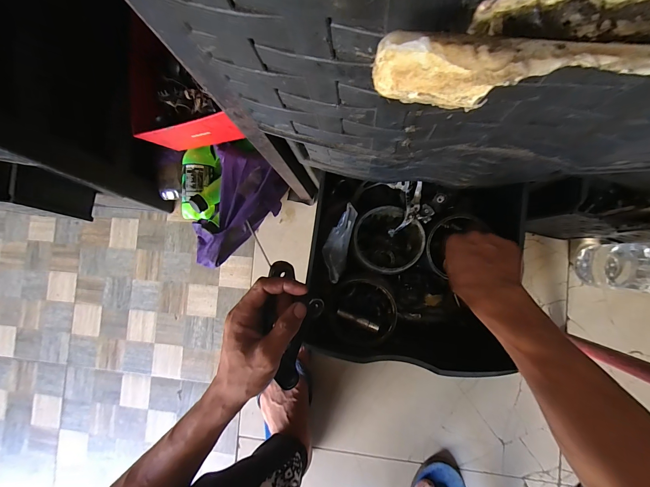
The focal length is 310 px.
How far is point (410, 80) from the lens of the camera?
7.7 centimetres

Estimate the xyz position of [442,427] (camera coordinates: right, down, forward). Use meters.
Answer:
(0.221, 0.346, 0.576)

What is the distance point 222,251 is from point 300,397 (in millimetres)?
294

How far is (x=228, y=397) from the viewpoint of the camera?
0.30m

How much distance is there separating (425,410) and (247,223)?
1.581 ft

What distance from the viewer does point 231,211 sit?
49.1 cm

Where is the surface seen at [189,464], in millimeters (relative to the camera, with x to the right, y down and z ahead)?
(-142, 232, 320)

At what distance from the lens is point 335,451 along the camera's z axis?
0.59m

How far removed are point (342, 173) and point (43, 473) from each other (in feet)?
2.95

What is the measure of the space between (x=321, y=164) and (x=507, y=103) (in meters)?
0.28

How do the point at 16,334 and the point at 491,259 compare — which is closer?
the point at 491,259

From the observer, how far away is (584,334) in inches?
21.68

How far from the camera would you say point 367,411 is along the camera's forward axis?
23.57 inches

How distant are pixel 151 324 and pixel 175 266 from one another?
132 mm

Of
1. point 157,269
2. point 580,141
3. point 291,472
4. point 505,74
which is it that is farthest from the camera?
point 157,269

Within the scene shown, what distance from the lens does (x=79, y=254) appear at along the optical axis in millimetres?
671

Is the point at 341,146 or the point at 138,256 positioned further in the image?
the point at 138,256

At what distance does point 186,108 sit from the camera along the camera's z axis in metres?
0.47

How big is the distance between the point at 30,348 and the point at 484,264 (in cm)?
91.7

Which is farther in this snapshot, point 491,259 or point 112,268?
point 112,268

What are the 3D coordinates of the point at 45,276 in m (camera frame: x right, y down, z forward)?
(-0.618, 0.073, 0.676)

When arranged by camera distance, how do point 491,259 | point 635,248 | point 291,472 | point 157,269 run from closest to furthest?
point 491,259 → point 291,472 → point 635,248 → point 157,269

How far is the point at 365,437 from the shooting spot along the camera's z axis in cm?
59.7
